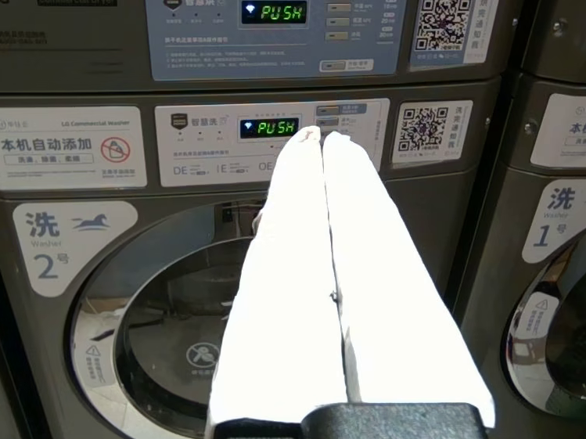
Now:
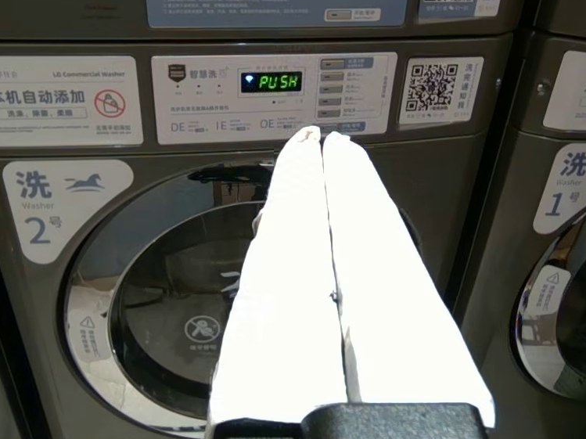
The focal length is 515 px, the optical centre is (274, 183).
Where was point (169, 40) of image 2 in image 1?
[171, 91]
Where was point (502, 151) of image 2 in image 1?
[492, 184]
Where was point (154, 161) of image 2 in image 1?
[158, 202]
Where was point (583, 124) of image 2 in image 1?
[568, 161]
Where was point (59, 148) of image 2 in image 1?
[66, 190]
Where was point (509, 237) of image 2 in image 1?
[500, 264]
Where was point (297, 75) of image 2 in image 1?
[294, 121]
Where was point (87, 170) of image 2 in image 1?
[93, 211]
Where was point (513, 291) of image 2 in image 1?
[504, 313]
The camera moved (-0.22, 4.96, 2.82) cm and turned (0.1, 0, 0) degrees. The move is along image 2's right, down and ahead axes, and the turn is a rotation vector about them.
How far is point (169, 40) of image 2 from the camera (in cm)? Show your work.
In image 1: (171, 91)
Lens distortion: small
With the camera's turn undone = (171, 91) rotated by (-0.1, 0, 0) degrees = (171, 92)
Parallax in y = 92 - 40 = 52 px
Pixels from centre = 92 - 183 = -91 px
Depth = (focal length * move down - pixels from centre * move ahead) / parallax = (515 * 4.96 - (-91) * 2.82) / 52 = (2554.4 - (-256.62)) / 52 = 2811.02 / 52 = 54.1 cm
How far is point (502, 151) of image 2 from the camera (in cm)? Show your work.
In image 1: (492, 184)
Lens distortion: small
With the camera's turn undone = (492, 184) rotated by (-0.1, 0, 0) degrees = (492, 185)
Parallax in y = 185 - 151 = 34 px
Pixels from centre = 185 - 183 = 2 px
Depth = (focal length * move down - pixels from centre * move ahead) / parallax = (515 * 4.96 - 2 * 2.82) / 34 = (2554.4 - 5.64) / 34 = 2548.76 / 34 = 75.0 cm
